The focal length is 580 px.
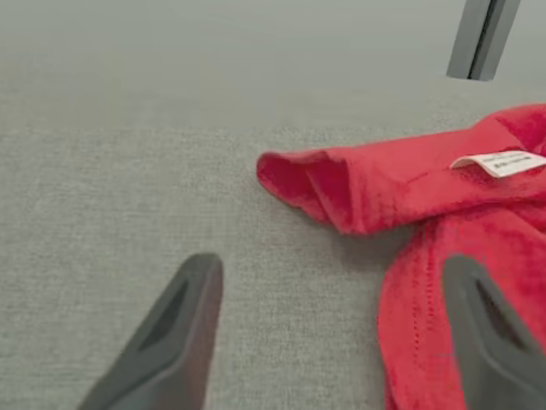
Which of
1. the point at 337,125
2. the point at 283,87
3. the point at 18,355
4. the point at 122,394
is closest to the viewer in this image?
the point at 122,394

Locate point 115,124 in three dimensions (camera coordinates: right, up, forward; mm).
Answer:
(-80, 41, 309)

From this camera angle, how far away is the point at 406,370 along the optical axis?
0.572 feet

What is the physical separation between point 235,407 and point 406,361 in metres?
0.055

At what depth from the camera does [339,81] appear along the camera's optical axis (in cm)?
37.9

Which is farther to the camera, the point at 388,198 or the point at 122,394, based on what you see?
the point at 388,198

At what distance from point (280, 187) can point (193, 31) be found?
0.487 metres

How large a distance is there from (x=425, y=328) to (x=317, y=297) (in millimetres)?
44

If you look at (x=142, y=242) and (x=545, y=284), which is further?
(x=142, y=242)

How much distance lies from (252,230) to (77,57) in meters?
0.214

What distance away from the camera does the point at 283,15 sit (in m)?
0.679

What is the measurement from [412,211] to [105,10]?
58.2cm

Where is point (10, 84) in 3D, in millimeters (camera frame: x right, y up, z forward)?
(-147, 67, 346)

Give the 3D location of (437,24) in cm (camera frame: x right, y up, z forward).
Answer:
(19.5, 21.6, 67.8)

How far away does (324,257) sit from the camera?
229mm

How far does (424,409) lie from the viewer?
6.47 inches

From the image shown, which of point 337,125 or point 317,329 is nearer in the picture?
point 317,329

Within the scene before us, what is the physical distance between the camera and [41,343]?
194 millimetres

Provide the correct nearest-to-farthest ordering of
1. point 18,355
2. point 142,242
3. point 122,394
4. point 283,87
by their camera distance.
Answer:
point 122,394 → point 18,355 → point 142,242 → point 283,87

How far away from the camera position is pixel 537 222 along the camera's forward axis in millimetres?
234

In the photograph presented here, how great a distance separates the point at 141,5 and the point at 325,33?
0.690 ft

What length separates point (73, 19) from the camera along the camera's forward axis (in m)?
0.694

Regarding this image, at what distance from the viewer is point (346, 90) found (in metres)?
0.369
